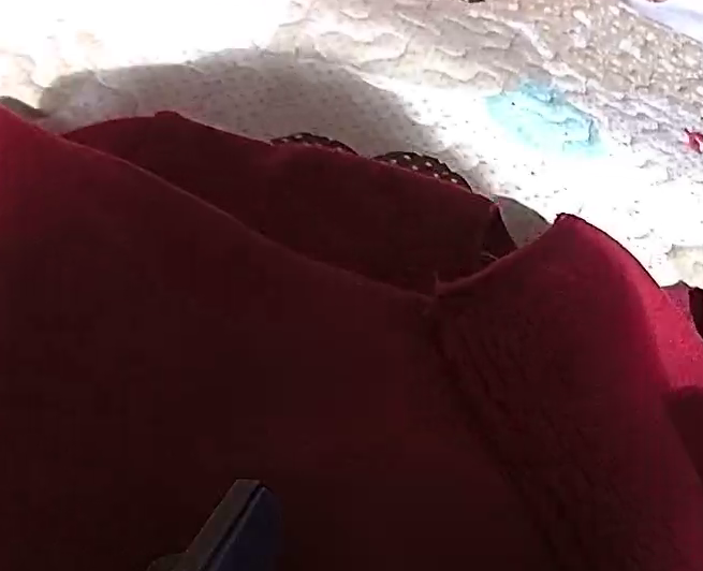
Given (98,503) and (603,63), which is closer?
(98,503)

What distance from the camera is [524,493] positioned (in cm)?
14.5

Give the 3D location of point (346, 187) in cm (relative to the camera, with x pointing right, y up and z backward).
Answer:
(-0.2, 3.0, -20.5)

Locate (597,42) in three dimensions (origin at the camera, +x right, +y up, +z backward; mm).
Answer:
(134, 142, -343)

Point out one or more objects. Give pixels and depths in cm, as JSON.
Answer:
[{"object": "dark red fleece sweater", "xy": [250, 401], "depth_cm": 14.5}]

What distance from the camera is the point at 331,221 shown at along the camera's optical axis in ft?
0.644

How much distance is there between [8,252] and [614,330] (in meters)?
0.152

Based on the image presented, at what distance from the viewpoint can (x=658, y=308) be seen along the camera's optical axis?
7.03 inches

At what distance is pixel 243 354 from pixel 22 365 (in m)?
0.052

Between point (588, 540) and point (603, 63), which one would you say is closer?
point (588, 540)

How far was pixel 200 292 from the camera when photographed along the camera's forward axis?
6.21 inches

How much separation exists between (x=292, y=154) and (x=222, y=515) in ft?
0.428

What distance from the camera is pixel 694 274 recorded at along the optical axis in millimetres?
250

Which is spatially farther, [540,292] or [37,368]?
[540,292]

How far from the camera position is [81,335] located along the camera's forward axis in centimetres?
14.0

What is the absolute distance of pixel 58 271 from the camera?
0.477 feet

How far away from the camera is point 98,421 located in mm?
132

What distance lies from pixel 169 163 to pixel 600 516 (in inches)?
5.92
